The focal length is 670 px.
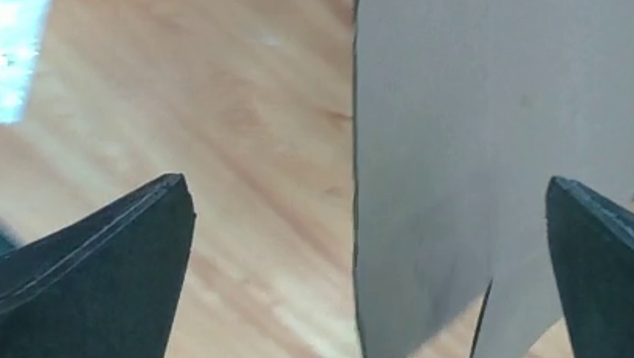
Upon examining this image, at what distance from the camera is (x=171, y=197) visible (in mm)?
138

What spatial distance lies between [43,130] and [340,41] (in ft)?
0.703

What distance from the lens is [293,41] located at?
48.9 cm

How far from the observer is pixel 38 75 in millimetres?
467

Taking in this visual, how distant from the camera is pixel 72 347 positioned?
98mm

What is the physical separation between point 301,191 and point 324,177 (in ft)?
0.064

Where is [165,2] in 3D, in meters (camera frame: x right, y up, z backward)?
(-0.108, 0.127, -0.481)

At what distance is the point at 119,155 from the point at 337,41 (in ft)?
0.568

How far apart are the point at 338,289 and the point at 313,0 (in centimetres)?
21.1

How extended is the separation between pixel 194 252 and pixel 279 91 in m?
0.126

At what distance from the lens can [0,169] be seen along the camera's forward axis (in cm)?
46.0

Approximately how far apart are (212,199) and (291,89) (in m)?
0.096

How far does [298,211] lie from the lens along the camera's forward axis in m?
0.480

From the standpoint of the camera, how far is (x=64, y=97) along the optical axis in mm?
468

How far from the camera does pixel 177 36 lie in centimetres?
48.0

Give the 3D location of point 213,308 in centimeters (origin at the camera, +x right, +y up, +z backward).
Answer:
(-6.8, -8.6, -46.9)

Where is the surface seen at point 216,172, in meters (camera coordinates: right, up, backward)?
(-0.068, 0.005, -0.476)

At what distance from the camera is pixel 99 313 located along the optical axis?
10.5 cm
